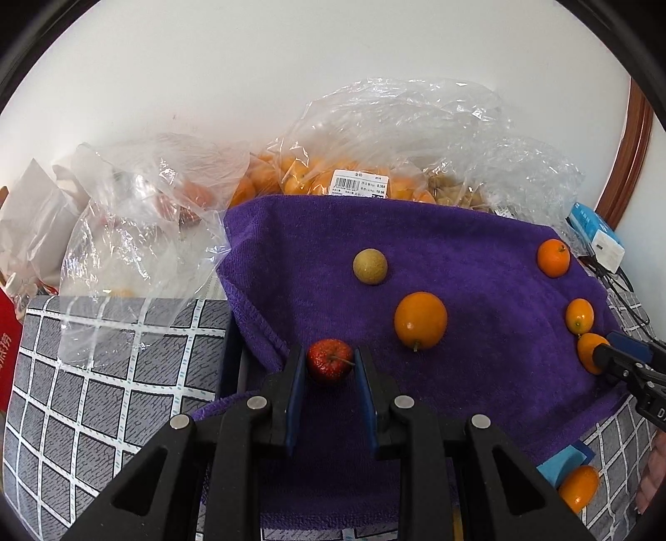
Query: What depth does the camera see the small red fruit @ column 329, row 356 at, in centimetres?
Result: 11.8 centimetres
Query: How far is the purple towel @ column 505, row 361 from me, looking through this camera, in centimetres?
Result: 13.6 centimetres
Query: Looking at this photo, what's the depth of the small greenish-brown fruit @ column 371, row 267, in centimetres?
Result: 16.7 centimetres
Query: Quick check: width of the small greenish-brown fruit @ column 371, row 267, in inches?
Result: 0.9 inches
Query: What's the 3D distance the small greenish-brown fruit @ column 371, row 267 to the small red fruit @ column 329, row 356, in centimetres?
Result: 7.2 centimetres
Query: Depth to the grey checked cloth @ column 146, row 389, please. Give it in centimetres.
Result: 11.3 centimetres
